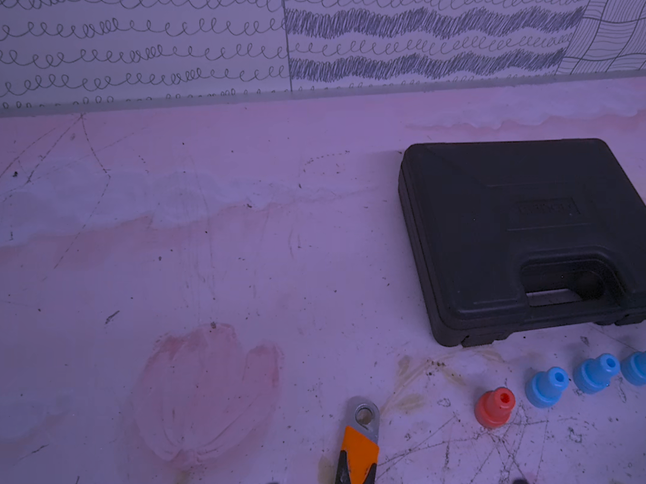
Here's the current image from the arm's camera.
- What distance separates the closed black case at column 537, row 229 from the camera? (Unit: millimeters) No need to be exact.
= 335
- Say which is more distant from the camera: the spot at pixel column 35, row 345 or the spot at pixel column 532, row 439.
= spot at pixel column 35, row 345
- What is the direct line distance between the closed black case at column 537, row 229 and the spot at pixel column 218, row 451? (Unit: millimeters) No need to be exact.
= 309
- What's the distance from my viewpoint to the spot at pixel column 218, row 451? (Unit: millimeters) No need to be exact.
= 308
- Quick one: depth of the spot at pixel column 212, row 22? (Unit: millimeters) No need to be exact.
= 501
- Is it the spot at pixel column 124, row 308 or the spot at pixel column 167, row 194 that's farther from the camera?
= spot at pixel column 167, row 194
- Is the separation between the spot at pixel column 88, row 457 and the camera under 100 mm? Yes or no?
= no
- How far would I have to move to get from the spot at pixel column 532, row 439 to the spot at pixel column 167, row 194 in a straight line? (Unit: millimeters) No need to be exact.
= 404
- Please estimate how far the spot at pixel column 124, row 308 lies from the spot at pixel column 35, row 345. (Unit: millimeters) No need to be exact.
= 65
